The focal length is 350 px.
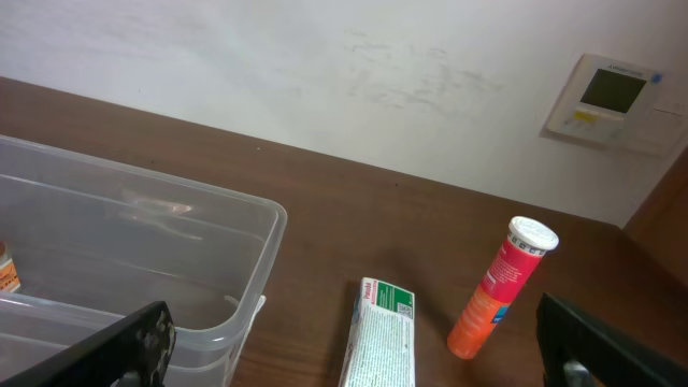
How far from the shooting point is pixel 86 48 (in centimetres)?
56.7

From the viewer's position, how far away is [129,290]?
28.7cm

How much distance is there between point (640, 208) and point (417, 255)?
20.07 inches

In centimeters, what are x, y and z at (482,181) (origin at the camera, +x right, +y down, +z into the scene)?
(25.7, -2.1, 63.5)

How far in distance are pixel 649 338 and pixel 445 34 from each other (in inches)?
18.43

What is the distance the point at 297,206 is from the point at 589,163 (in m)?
0.519

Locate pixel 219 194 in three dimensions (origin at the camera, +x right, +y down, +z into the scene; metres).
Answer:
(-0.091, 0.001, 0.263)

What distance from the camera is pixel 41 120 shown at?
1.622 ft

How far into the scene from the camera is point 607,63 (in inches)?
20.36

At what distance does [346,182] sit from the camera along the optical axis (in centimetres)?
55.6

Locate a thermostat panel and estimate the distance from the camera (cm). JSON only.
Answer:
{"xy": [607, 91], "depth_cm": 53.7}

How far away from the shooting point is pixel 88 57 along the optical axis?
57.3cm

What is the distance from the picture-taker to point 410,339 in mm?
276

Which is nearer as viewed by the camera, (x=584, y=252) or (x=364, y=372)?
(x=364, y=372)

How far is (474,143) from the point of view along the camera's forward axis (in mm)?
602

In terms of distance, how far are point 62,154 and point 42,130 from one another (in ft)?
0.991

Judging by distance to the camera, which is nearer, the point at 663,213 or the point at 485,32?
the point at 485,32

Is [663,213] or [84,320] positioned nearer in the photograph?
[84,320]
